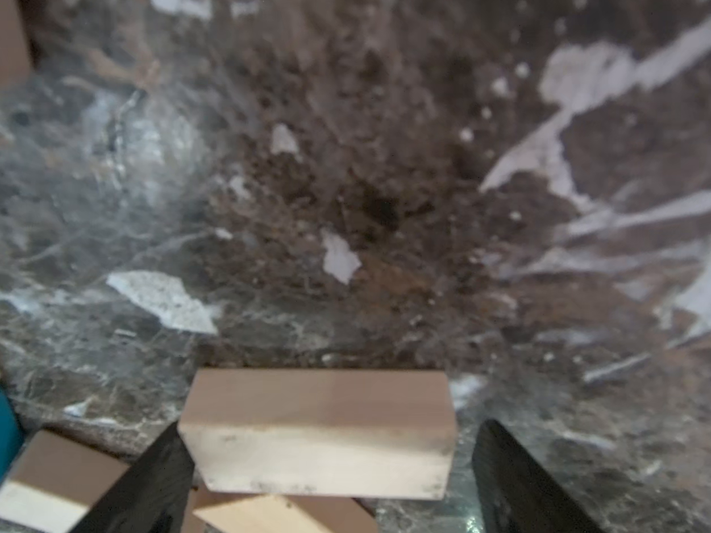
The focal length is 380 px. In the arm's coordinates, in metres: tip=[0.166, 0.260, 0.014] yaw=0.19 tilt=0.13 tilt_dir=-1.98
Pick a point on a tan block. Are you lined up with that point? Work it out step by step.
Tan block: at (316, 434)
Spot straight below the gripper: (333, 444)
Error right in the picture ≈ -0.003 m
Error up in the picture ≈ 0.016 m
Picture right, in the arm's axes = (cos(yaw), sin(yaw)) = (cos(0.19), sin(0.19)) = (0.982, 0.189)
Picture up, in the arm's axes = (-sin(yaw), cos(yaw)) = (-0.189, 0.982)
Move = error right · picture right + error up · picture up = -0.003 · (0.982, 0.189) + 0.016 · (-0.189, 0.982) = (-0.006, 0.015) m
Target = tip + move = (0.166, 0.260) + (-0.006, 0.015) = (0.160, 0.275) m
Length of the move = √((-0.006)² + 0.015²) = 0.016 m
Lined up (within 0.02 m)? 0.016 < 0.02, so yes
